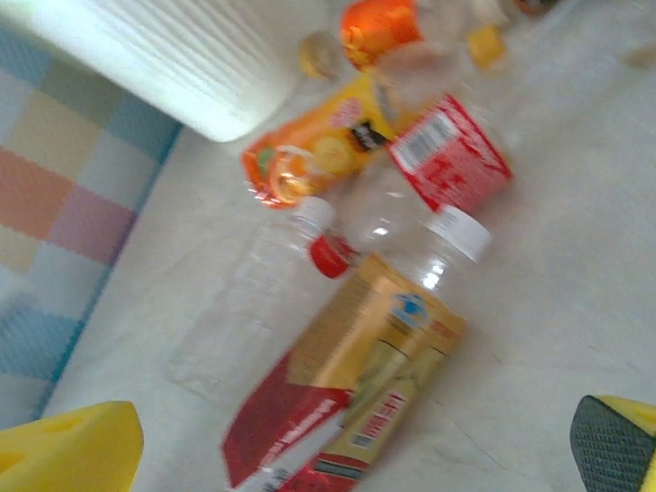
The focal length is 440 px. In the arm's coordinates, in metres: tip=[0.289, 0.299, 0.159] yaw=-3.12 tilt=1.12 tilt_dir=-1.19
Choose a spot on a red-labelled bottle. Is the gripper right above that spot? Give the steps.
Red-labelled bottle: pixel (452, 156)
Going straight down, the gripper lands at: (546, 471)
Error right in the image ≈ 0.001 m
Error up in the image ≈ 0.144 m
Image right, in the arm's axes = (cos(yaw), sin(yaw)) = (cos(-3.12), sin(-3.12)) = (-1.000, -0.022)
Image up, in the arm's axes = (-sin(yaw), cos(yaw)) = (0.022, -1.000)
Move = error right × image right + error up × image up = 0.001 × (-1.000, -0.022) + 0.144 × (0.022, -1.000) = (0.002, -0.144) m
New position = tip + move = (0.289, 0.299) + (0.002, -0.144) = (0.291, 0.155) m
Distance to move = √(0.002² + (-0.144)²) = 0.144 m
Lined up (within 0.02 m)? 0.144 ≥ 0.02, so no
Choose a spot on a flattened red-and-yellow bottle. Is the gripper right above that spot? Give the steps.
Flattened red-and-yellow bottle: pixel (355, 410)
Going straight down, the gripper lands at: (546, 471)
Error right in the image ≈ -0.068 m
Error up in the image ≈ 0.026 m
Image right, in the arm's axes = (cos(yaw), sin(yaw)) = (cos(-3.12), sin(-3.12)) = (-1.000, -0.022)
Image up, in the arm's axes = (-sin(yaw), cos(yaw)) = (0.022, -1.000)
Move = error right × image right + error up × image up = -0.068 × (-1.000, -0.022) + 0.026 × (0.022, -1.000) = (0.069, -0.025) m
New position = tip + move = (0.289, 0.299) + (0.069, -0.025) = (0.358, 0.274) m
Distance to move = √(0.069² + (-0.025)²) = 0.073 m
Lined up (within 0.02 m)? 0.073 ≥ 0.02, so no
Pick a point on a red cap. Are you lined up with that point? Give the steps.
Red cap: pixel (330, 257)
Going straight down, the gripper lands at: (546, 471)
Error right in the image ≈ -0.091 m
Error up in the image ≈ 0.124 m
Image right, in the arm's axes = (cos(yaw), sin(yaw)) = (cos(-3.12), sin(-3.12)) = (-1.000, -0.022)
Image up, in the arm's axes = (-sin(yaw), cos(yaw)) = (0.022, -1.000)
Move = error right × image right + error up × image up = -0.091 × (-1.000, -0.022) + 0.124 × (0.022, -1.000) = (0.094, -0.122) m
New position = tip + move = (0.289, 0.299) + (0.094, -0.122) = (0.383, 0.177) m
Distance to move = √(0.094² + (-0.122)²) = 0.154 m
Lined up (within 0.02 m)? 0.154 ≥ 0.02, so no
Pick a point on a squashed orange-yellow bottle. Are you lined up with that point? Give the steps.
Squashed orange-yellow bottle: pixel (316, 144)
Going straight down, the gripper lands at: (546, 471)
Error right in the image ≈ -0.095 m
Error up in the image ≈ 0.212 m
Image right, in the arm's axes = (cos(yaw), sin(yaw)) = (cos(-3.12), sin(-3.12)) = (-1.000, -0.022)
Image up, in the arm's axes = (-sin(yaw), cos(yaw)) = (0.022, -1.000)
Move = error right × image right + error up × image up = -0.095 × (-1.000, -0.022) + 0.212 × (0.022, -1.000) = (0.100, -0.210) m
New position = tip + move = (0.289, 0.299) + (0.100, -0.210) = (0.389, 0.089) m
Distance to move = √(0.100² + (-0.210)²) = 0.233 m
Lined up (within 0.02 m)? 0.233 ≥ 0.02, so no
